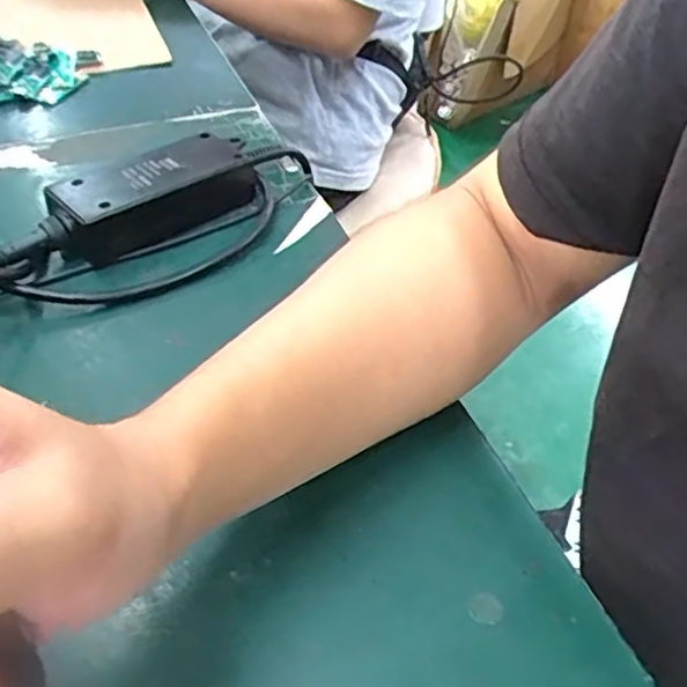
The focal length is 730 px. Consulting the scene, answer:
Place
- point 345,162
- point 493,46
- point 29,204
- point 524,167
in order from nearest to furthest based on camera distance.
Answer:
point 524,167 < point 29,204 < point 345,162 < point 493,46

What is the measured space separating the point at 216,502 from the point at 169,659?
72 mm

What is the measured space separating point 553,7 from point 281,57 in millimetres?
1354

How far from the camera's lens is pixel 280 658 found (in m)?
0.264

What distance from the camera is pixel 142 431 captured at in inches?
8.44

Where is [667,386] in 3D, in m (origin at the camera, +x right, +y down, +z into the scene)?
(0.126, 0.017, 0.285)

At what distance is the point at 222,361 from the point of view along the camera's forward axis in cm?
26.2

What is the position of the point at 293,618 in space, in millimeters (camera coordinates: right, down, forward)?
(-19, 104, 277)

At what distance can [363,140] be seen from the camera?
0.882m

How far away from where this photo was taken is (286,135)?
0.827m

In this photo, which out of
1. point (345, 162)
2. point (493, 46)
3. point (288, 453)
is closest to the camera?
point (288, 453)

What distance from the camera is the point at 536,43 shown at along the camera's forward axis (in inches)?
76.60

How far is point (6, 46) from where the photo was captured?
584 mm

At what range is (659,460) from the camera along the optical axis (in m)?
0.296

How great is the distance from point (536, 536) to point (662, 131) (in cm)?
16.7

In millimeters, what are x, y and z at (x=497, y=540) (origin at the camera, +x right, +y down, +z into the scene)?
(64, 82, 304)

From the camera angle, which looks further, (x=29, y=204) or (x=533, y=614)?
(x=29, y=204)

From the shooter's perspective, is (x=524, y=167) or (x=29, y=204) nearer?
(x=524, y=167)

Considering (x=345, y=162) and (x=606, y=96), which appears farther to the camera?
(x=345, y=162)

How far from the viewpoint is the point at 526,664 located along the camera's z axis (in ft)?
0.860

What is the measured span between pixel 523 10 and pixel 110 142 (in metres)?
1.593

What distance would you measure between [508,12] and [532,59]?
19.9 cm

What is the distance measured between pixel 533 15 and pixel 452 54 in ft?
0.726
